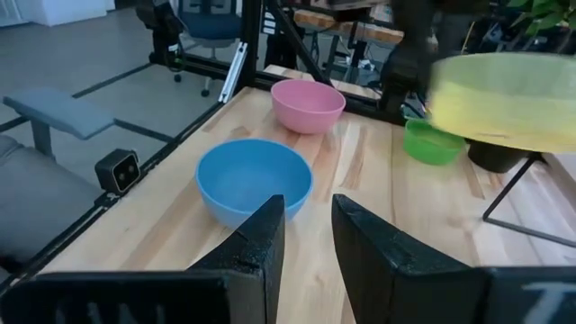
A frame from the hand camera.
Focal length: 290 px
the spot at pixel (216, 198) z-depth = 40 cm
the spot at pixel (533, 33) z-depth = 49 cm
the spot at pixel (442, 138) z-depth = 64 cm
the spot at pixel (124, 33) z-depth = 361 cm
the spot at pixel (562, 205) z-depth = 53 cm
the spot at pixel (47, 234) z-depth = 57 cm
